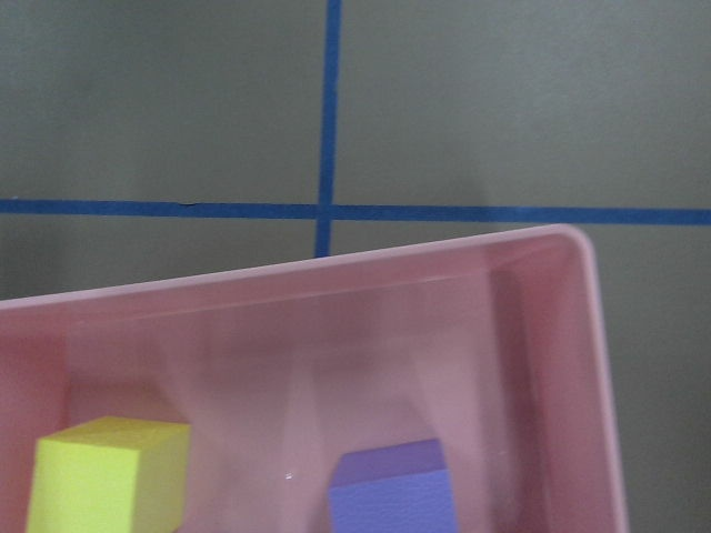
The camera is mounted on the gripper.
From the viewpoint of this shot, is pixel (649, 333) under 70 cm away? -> yep
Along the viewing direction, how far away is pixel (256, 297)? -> Its depth is about 31 cm.
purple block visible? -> yep
